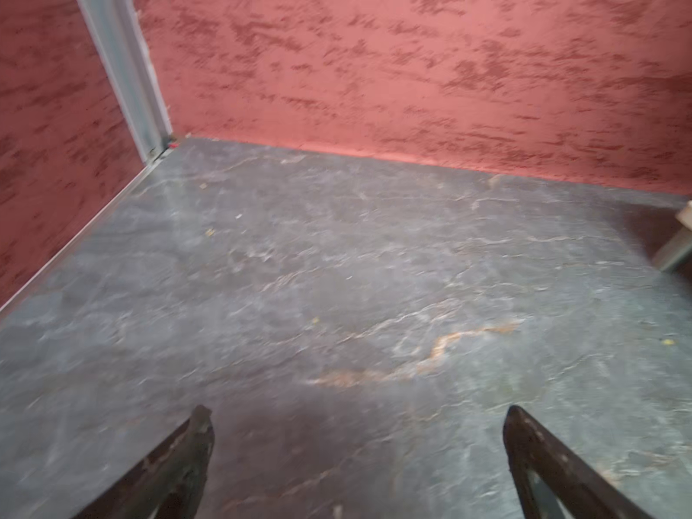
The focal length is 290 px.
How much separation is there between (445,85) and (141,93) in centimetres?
38.8

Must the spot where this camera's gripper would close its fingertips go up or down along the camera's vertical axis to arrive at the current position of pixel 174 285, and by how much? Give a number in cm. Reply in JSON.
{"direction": "up", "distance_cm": 3.1}

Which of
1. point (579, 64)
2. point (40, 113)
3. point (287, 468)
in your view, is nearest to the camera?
point (287, 468)

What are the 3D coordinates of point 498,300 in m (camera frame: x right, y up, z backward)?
(0.135, -0.034, -0.251)

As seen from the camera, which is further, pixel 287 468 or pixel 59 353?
pixel 59 353

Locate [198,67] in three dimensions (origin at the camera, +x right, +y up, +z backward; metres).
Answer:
(-0.187, 0.229, -0.380)

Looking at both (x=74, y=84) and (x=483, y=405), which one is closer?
(x=483, y=405)

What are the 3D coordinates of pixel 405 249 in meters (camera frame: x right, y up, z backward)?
(0.060, 0.009, -0.287)

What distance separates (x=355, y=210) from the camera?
1.069ft

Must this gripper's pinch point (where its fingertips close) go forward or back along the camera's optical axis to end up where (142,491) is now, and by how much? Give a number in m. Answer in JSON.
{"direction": "back", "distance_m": 0.026}

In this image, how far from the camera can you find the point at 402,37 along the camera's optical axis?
34.0cm

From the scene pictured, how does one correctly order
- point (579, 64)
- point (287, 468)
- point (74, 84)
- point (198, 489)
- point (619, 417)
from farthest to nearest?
point (579, 64) → point (74, 84) → point (619, 417) → point (287, 468) → point (198, 489)

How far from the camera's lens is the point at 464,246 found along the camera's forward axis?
11.72 inches

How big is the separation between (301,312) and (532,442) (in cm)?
17.5

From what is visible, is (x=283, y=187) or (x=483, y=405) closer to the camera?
(x=483, y=405)

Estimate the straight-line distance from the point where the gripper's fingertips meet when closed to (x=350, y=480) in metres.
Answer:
0.089

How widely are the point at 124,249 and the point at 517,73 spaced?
46.6 cm

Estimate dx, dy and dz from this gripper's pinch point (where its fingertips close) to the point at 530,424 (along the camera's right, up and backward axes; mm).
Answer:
(48, 7, 14)

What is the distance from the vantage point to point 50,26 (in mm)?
289

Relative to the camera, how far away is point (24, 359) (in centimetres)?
19.3

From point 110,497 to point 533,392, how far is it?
0.228m

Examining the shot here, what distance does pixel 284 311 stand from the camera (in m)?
0.230

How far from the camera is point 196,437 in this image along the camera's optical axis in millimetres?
88

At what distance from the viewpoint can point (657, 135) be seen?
391mm

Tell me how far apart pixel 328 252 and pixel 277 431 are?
14.6 cm

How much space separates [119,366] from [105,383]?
0.011 m

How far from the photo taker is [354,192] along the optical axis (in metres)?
0.351
